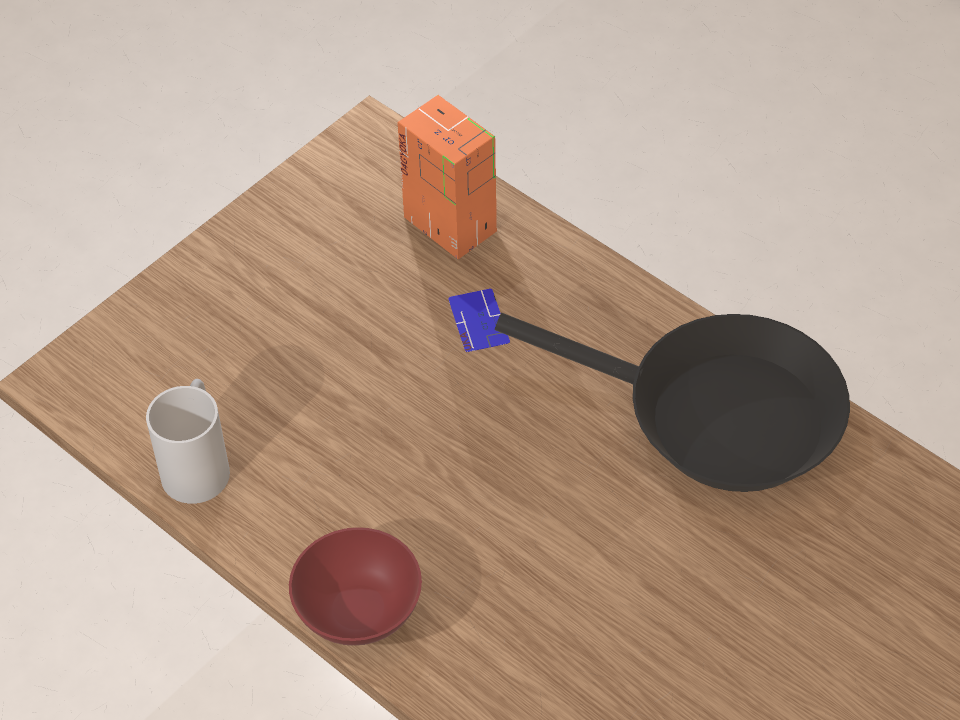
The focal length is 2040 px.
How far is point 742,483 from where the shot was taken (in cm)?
223.8

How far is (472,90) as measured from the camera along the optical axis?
3718mm

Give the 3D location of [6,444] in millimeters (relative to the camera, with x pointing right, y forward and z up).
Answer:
(-752, 3241, -134)

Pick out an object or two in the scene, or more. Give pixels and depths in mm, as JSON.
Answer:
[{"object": "box", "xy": [448, 176], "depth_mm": 2349}, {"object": "card", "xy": [477, 320], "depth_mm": 2392}]

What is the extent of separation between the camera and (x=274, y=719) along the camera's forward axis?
2.930 metres

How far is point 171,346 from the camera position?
7.798 feet

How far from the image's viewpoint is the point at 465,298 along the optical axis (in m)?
2.413

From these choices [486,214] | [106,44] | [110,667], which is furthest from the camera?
[106,44]

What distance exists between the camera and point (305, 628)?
2.138 m

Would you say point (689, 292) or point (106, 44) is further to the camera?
point (106, 44)

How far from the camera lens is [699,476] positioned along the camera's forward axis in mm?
2195

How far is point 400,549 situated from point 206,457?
0.234m

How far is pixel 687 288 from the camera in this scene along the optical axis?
3417 mm

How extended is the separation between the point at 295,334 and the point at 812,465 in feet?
2.032

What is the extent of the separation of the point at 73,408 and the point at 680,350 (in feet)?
2.279

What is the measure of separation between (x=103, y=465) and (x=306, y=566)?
0.288 meters

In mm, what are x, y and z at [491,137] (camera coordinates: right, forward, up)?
(13, 2348, 256)

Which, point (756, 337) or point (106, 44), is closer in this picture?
point (756, 337)
